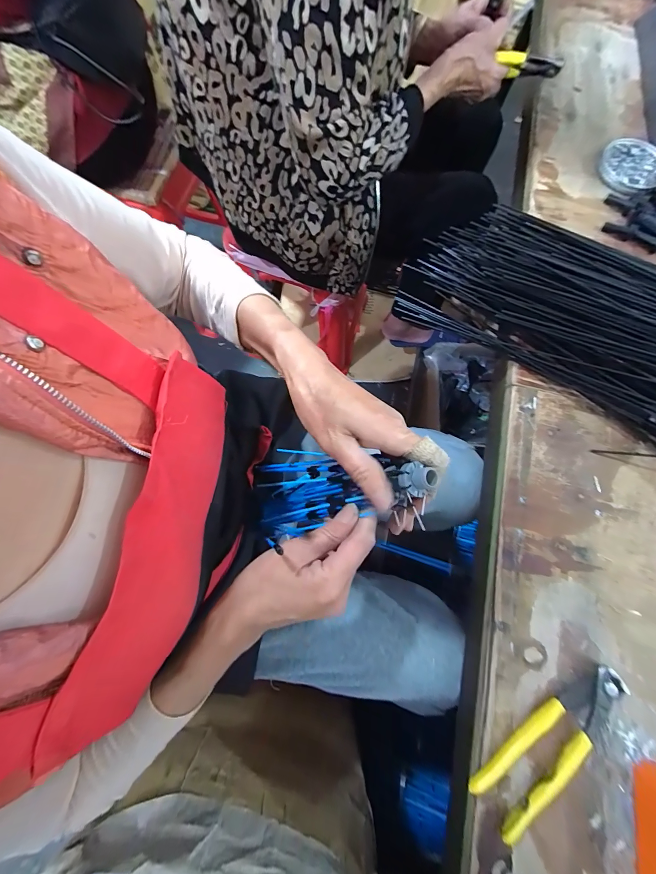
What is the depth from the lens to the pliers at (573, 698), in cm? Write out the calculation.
Edges: (628, 691), (500, 837)
Real size parallel to the image plane ≈ 17.0 cm
Size in pixels = √((628 - 500)² + (837 - 691)²) = 194 px
Focal length ≈ 320 px
Distance from the camera = focal length · real size / size in pixels = 320 · 17.0 / 194 = 28.0 cm
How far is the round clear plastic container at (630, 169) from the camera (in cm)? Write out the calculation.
Edges: (597, 166), (655, 166)
Real size parallel to the image plane ≈ 8.4 cm
Size in pixels = 655 - 597 = 58 px
Distance from the camera = focal length · real size / size in pixels = 320 · 8.4 / 58 = 46.3 cm
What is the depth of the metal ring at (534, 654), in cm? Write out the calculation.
Edges: (534, 640), (534, 669)
Real size parallel to the image plane ≈ 2.8 cm
Size in pixels = 669 - 640 = 29 px
Distance from the camera = focal length · real size / size in pixels = 320 · 2.8 / 29 = 30.9 cm
